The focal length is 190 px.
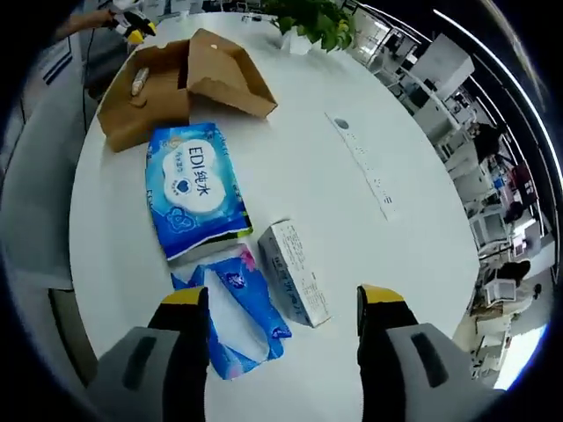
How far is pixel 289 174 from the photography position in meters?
0.30

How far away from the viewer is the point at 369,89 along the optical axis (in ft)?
1.96

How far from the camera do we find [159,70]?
12.31 inches

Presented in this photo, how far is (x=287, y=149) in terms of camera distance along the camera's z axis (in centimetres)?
31.7

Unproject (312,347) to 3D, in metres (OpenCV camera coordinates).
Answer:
(0.041, 0.192, 0.199)

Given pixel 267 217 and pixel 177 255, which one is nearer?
pixel 177 255

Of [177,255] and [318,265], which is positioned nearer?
[177,255]

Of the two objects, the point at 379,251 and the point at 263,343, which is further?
the point at 379,251

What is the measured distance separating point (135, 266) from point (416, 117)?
10.857 feet

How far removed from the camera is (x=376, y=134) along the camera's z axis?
437mm

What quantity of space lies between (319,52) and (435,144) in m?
2.87

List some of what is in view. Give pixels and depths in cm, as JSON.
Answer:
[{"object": "box", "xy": [167, 83], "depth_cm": 30.7}, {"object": "white power strip", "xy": [363, 165], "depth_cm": 36.3}, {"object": "small white carton", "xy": [295, 272], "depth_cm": 17.4}, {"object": "blue tissue pack", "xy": [233, 312], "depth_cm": 14.6}]

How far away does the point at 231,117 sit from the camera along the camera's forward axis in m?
0.31

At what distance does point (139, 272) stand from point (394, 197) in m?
0.48

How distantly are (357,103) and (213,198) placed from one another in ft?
1.75

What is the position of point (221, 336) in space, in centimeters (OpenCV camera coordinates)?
(-5.5, 11.5, 13.0)

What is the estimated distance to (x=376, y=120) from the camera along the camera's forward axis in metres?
0.48

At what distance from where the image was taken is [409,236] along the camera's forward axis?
12.94 inches
